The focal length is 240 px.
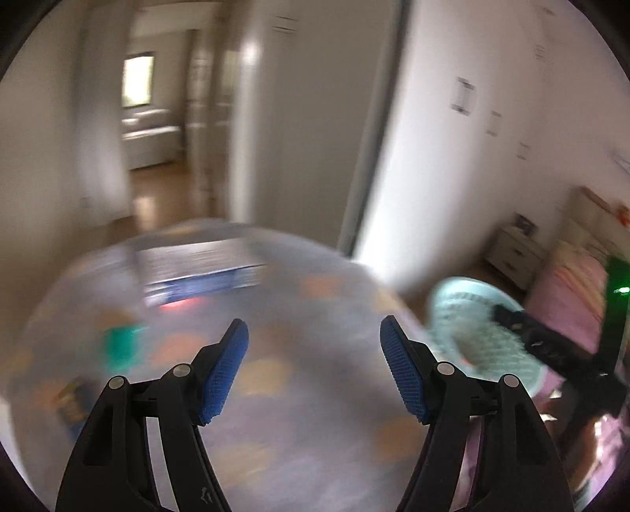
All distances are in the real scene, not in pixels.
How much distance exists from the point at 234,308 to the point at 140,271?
0.494ft

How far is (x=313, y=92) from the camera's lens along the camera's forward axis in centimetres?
64.8

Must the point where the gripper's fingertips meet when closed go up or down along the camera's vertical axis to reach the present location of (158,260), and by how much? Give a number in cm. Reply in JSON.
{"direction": "up", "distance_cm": 3.6}

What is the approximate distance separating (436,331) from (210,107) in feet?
7.437

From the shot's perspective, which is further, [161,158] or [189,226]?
[161,158]

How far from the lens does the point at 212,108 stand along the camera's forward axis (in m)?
1.659

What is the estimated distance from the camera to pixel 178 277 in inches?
8.66

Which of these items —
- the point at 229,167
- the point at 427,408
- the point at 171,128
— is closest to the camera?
the point at 427,408

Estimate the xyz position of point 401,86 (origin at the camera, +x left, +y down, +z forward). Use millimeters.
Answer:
(-194, -392, 413)

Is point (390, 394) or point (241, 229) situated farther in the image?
point (241, 229)

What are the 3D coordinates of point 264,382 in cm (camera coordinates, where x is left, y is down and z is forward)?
(4.8, 11.4, 20.7)

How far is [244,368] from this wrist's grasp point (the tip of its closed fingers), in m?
0.128

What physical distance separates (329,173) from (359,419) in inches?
25.33

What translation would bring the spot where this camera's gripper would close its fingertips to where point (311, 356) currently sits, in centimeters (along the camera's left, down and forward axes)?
(0.4, 6.3, 10.7)

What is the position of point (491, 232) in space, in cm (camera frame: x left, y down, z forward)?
(-146.7, -24.2, 162.6)

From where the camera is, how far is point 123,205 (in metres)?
1.715

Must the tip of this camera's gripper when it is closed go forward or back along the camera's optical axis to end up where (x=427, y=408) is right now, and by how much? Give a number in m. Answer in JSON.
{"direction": "back", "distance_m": 0.069}

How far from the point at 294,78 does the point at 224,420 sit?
974 mm

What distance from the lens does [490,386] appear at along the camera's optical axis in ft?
0.209

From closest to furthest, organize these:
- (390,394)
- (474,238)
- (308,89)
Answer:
(390,394) < (308,89) < (474,238)

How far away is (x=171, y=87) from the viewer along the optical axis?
10.312 feet

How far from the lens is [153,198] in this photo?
2.141m

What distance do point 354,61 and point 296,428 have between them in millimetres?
734

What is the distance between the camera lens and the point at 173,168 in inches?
112.91

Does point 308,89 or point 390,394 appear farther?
point 308,89

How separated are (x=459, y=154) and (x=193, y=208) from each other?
2.138m

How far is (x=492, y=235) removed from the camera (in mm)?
1730
